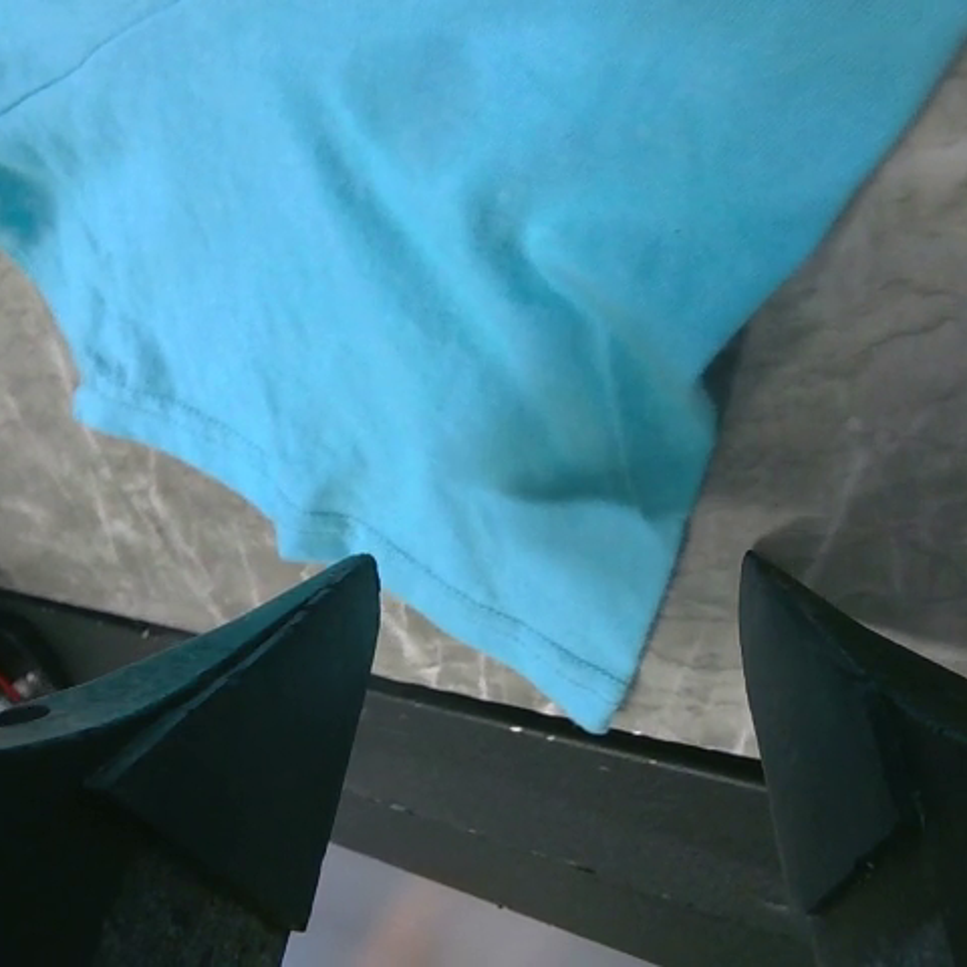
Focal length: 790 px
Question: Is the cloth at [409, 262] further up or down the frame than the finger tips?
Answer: up

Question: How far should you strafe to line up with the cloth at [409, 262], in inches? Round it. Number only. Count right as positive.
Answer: -1

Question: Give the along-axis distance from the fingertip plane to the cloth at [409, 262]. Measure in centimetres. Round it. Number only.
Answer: 4

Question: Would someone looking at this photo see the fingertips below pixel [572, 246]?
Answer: yes

